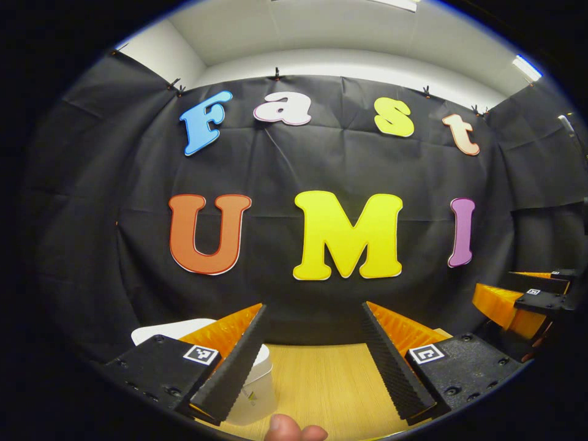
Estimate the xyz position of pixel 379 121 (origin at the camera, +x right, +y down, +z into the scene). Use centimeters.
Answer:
(32.1, -45.2, 63.0)

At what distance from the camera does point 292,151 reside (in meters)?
0.632

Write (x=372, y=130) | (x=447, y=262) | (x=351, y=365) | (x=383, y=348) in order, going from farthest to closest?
(x=372, y=130) → (x=447, y=262) → (x=351, y=365) → (x=383, y=348)

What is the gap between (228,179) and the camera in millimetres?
633

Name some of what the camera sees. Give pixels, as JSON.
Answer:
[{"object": "wooden table", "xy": [320, 380]}, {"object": "white desktop bin", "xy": [255, 383]}]

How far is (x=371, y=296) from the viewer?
53.8cm

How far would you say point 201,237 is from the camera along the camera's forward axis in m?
0.602

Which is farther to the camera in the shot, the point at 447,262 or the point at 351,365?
the point at 447,262

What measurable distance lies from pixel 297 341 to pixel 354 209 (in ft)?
1.782

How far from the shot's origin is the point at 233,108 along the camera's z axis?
2.259 feet

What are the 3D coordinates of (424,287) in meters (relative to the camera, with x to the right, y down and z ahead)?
(0.433, 0.256, 0.514)

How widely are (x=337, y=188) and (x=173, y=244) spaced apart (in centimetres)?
60.7

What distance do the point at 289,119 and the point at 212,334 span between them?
76.5 centimetres

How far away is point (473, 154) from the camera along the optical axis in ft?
1.685

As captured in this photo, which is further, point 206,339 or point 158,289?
point 158,289

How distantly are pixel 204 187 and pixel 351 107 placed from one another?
2.170 feet

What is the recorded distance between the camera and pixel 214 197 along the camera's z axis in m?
0.626

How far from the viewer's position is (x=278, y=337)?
55.0 cm
